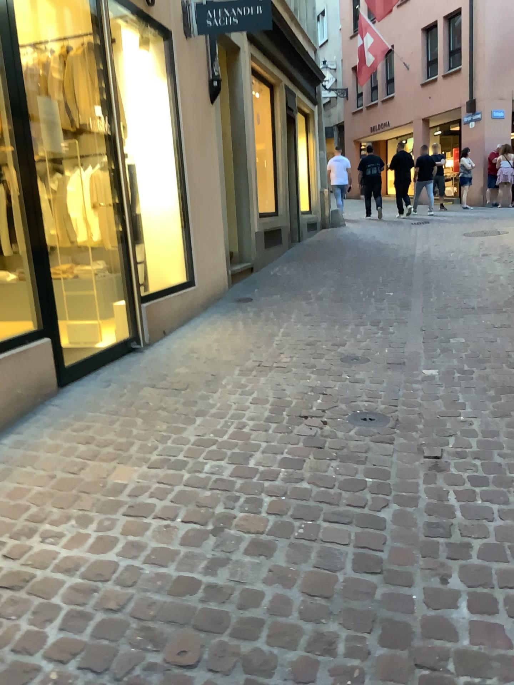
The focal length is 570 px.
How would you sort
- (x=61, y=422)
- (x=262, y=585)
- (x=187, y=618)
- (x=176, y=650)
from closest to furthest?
(x=176, y=650) → (x=187, y=618) → (x=262, y=585) → (x=61, y=422)

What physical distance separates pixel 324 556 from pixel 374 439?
86 cm

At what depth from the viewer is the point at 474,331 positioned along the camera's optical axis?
4.03 metres

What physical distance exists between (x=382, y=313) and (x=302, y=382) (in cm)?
176

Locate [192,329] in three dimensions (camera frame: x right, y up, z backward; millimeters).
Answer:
(-503, 47, -4559)

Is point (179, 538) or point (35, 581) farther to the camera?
point (179, 538)

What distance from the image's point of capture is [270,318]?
15.7 feet

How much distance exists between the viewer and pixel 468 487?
2109 mm

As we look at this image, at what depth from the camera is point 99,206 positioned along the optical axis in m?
3.96

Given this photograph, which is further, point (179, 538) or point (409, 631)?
point (179, 538)

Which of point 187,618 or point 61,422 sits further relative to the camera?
point 61,422

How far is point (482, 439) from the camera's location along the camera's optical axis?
8.03ft

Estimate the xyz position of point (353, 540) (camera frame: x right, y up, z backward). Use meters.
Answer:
(0.32, -0.67, -1.87)

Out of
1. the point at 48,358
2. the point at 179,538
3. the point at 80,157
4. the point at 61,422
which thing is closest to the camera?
the point at 179,538

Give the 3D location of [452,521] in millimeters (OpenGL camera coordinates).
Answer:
(660, -627, -1920)

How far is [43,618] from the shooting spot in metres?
1.61

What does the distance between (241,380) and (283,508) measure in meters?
1.35

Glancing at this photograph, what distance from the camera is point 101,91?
3.86 meters

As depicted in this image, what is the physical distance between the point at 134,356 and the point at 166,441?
1.38 m

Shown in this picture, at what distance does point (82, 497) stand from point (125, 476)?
0.65ft

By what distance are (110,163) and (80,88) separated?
0.50 m

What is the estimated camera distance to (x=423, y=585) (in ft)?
5.40

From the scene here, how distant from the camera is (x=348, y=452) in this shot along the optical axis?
2.45 meters
